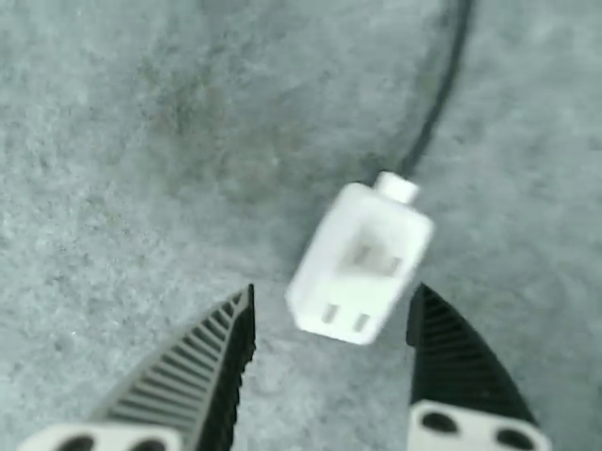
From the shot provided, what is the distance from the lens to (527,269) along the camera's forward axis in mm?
141

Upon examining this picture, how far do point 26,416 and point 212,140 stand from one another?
0.482 ft

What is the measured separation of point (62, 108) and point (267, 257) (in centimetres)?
7.8

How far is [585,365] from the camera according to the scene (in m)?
0.15

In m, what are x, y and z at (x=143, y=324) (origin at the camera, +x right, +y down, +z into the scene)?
(-0.055, 0.038, 0.159)

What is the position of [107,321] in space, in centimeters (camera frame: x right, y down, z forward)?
(-6.8, 3.7, 16.0)

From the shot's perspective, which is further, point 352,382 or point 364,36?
point 352,382

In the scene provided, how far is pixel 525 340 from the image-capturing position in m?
0.15

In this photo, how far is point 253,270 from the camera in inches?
5.81

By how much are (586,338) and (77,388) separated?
193 mm

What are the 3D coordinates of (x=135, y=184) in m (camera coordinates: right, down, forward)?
(-0.050, -0.012, 0.139)

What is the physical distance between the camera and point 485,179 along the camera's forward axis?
13.0 cm

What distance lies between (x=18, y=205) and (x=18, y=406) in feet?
0.30

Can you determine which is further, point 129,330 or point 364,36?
point 129,330

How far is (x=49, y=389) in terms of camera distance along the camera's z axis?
174mm

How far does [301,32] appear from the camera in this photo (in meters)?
0.12

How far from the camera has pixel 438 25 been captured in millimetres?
114

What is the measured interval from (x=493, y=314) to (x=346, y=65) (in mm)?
98

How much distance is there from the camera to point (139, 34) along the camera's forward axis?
0.392 feet

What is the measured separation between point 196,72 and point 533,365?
15.3 cm
